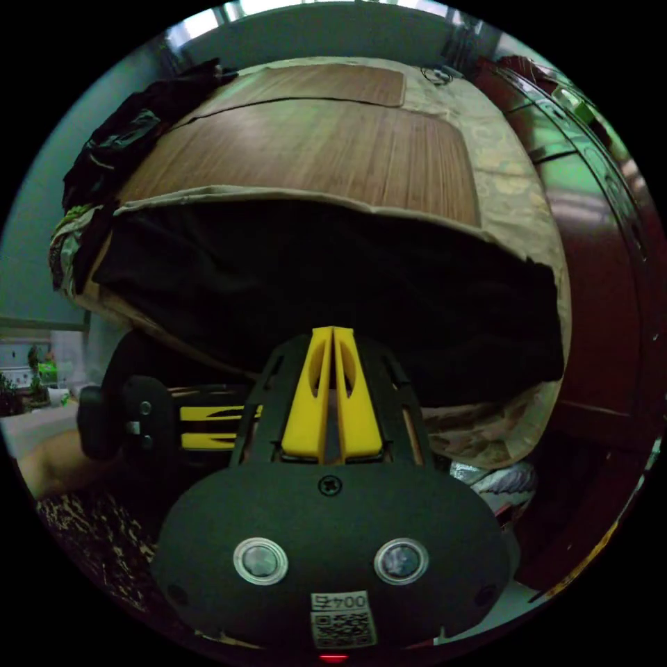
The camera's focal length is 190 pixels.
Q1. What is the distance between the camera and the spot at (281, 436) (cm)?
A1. 6.2 cm.

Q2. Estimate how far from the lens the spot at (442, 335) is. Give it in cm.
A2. 23.6 cm.

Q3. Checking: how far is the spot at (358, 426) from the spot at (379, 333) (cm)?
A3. 18.7 cm.

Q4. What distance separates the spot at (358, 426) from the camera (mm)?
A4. 66 mm.

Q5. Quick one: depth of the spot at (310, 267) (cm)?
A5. 24.1 cm.

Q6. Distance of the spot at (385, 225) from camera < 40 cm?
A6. Yes.

